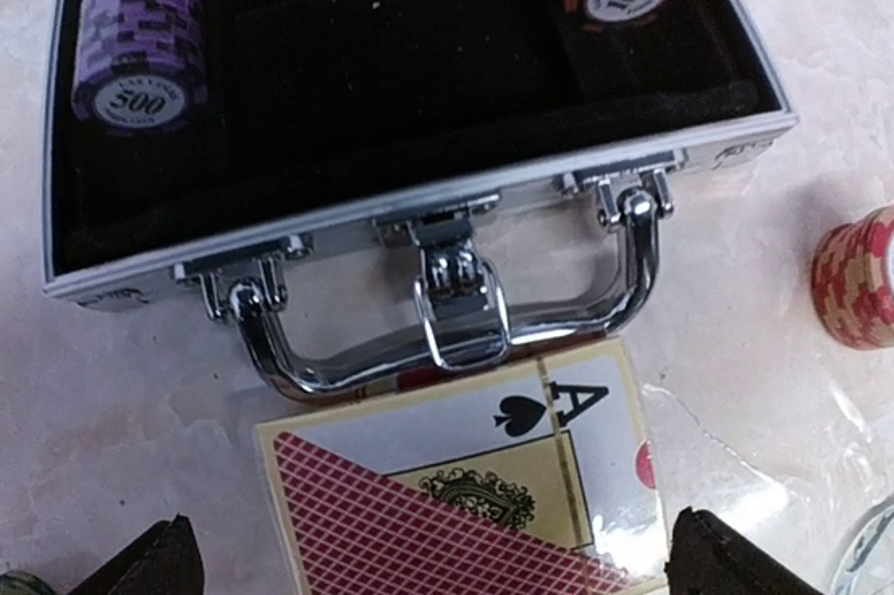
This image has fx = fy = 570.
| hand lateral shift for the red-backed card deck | 0.011 m to the right |
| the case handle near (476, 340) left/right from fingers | 0.011 m to the right |
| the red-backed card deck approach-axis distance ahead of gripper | 0.025 m |
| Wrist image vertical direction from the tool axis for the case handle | Up |
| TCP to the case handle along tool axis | 0.053 m |
